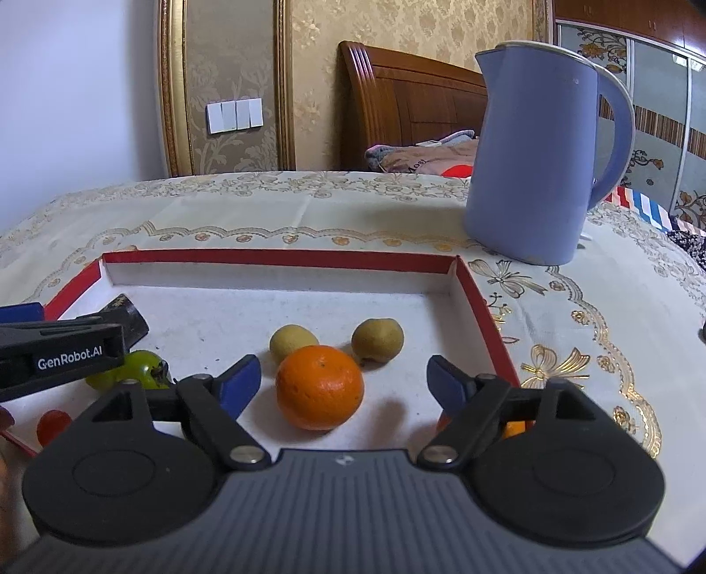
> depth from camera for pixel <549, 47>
Approximately 21.1 centimetres.
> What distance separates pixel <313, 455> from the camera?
Approximately 5.7 centimetres.
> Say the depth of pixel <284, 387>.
Approximately 14.7 centimetres.
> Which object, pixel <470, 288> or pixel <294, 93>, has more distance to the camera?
Pixel <294, 93>.
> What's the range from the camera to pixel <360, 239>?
Approximately 34.3 centimetres.
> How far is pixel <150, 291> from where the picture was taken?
Approximately 25.6 centimetres.
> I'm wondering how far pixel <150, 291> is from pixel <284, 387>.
Approximately 18.5 centimetres.
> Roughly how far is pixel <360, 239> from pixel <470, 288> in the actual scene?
Approximately 15.3 centimetres.
